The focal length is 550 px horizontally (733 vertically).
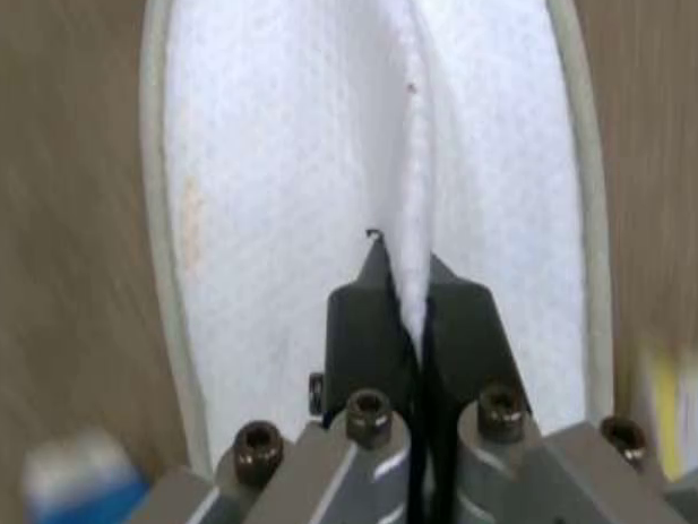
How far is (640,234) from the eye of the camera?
30.3 centimetres

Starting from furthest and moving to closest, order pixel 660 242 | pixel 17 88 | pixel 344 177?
pixel 17 88
pixel 660 242
pixel 344 177

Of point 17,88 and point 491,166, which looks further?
point 17,88

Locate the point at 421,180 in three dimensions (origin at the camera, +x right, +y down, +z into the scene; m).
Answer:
(0.017, -0.014, 0.128)

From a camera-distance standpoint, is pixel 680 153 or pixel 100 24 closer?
pixel 680 153

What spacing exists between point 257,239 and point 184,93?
41 millimetres

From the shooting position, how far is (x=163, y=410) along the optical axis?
31.5 cm

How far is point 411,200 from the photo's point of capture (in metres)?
0.127

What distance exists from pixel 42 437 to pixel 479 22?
0.303 meters

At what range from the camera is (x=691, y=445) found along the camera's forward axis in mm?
254

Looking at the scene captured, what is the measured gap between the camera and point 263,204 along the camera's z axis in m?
0.166

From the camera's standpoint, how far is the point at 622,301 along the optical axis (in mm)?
290

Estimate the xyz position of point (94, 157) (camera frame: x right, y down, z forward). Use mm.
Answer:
(-188, -57, 404)

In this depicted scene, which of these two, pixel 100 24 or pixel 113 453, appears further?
pixel 100 24

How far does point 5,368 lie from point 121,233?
9.6cm

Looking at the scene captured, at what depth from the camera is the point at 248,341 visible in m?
0.164

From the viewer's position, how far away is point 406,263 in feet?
0.401

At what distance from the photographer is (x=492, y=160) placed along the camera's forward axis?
0.166 m

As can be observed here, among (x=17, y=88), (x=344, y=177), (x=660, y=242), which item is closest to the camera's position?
(x=344, y=177)

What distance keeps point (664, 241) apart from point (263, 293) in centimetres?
24.0

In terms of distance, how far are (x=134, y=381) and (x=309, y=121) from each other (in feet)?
0.716

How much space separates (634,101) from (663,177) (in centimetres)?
4.5

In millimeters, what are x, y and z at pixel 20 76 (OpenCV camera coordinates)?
(-274, -116, 457)
